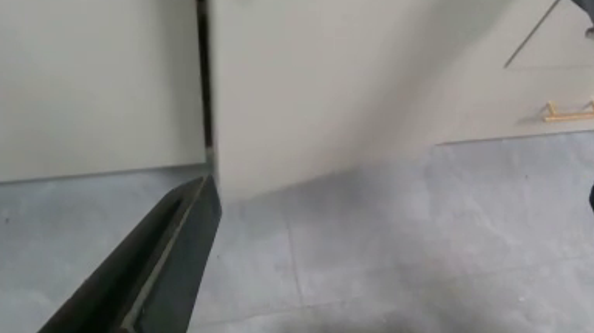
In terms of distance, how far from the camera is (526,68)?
2.221 ft

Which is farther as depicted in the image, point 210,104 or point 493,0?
point 210,104

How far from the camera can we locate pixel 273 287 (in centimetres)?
80.5

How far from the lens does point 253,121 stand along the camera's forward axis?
69.0cm

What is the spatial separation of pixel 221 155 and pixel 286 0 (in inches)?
12.37

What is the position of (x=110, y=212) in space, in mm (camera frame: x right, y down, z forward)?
(-293, 77, 830)

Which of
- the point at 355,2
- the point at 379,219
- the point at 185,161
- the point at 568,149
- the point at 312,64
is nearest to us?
the point at 355,2

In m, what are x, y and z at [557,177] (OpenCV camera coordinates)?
(0.546, 0.021, 0.983)

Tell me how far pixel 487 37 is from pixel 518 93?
0.596 ft

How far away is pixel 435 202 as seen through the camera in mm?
911

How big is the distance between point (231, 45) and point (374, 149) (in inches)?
13.95

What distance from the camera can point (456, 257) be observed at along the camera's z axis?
864 millimetres

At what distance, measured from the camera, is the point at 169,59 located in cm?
55.5

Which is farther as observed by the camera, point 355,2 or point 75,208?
point 75,208

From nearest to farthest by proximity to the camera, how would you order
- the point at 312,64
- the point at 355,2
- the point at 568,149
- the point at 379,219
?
the point at 355,2, the point at 312,64, the point at 379,219, the point at 568,149

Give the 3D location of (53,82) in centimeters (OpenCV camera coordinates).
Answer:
(-25.0, -8.5, 56.0)

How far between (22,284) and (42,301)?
3.9 cm

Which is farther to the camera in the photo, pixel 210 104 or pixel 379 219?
pixel 379 219

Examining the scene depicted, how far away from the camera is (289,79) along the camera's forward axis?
0.617 metres

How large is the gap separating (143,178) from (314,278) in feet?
1.070

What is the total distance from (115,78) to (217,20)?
138mm

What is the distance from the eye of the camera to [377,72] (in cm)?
62.9

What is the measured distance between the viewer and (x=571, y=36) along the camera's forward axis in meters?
0.622
